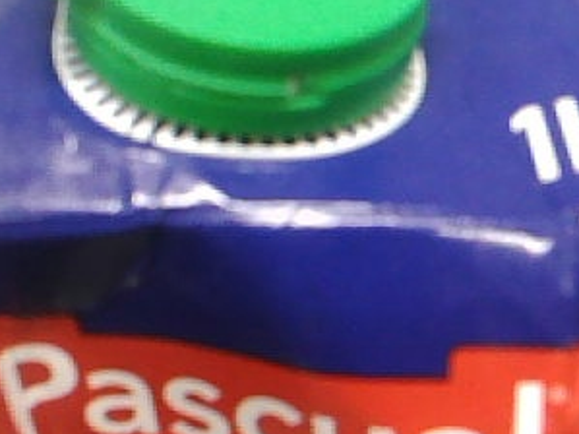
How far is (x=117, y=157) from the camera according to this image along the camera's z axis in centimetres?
6.4

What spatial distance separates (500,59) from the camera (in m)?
0.071

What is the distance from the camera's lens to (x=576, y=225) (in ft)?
0.200

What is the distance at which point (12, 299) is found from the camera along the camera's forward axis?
6.5 cm

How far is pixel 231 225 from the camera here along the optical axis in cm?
6.1

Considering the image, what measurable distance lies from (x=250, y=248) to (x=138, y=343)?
0.012 m

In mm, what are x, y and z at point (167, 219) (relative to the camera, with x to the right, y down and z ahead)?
(-8, 0, 61)

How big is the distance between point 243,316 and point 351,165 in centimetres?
1.3

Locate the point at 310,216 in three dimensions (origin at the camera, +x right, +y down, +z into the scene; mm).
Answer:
(1, 0, 61)

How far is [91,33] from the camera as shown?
6.5 cm

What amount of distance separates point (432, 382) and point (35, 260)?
0.028 meters

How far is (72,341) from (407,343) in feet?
0.077

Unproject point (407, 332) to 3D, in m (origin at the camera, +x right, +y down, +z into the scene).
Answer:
(0.008, 0.008, 0.063)

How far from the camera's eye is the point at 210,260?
0.203 ft

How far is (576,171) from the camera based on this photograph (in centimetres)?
6.4

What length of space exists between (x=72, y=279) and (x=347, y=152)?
0.067 ft

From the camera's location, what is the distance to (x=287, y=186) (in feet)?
0.203
